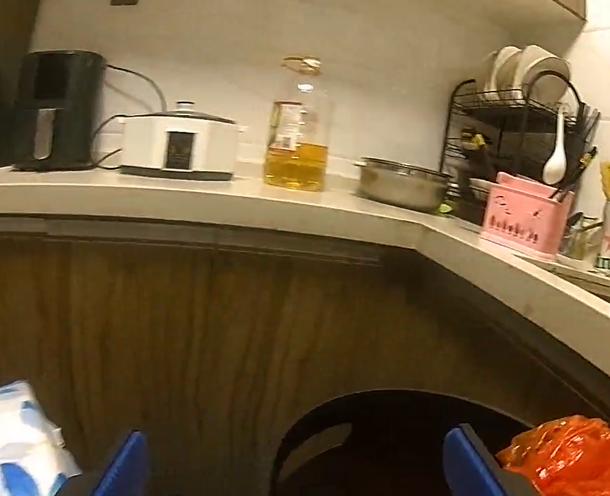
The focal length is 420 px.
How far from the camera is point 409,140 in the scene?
127.8cm

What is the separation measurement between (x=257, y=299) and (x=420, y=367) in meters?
0.307

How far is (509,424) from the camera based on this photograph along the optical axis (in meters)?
0.268

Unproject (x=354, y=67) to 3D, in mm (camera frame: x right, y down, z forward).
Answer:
(149, -559, 1192)

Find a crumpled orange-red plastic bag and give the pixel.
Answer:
[588, 471]

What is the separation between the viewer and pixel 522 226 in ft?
2.232

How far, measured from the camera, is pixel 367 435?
28.8 centimetres

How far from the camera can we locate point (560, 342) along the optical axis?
0.393 meters

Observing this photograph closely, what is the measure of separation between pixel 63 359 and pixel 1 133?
710 mm

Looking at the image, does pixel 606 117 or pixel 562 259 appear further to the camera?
pixel 606 117

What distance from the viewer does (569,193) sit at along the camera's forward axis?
64.5 centimetres

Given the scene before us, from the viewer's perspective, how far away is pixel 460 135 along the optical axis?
1.275 meters

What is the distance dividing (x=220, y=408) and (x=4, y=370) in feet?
1.449

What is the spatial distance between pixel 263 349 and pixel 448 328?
12.81 inches

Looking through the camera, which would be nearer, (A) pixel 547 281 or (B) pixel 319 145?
(A) pixel 547 281

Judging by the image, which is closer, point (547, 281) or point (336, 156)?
point (547, 281)

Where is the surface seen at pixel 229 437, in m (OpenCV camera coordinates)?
(-0.151, 0.372, 0.755)

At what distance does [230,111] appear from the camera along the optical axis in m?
1.136
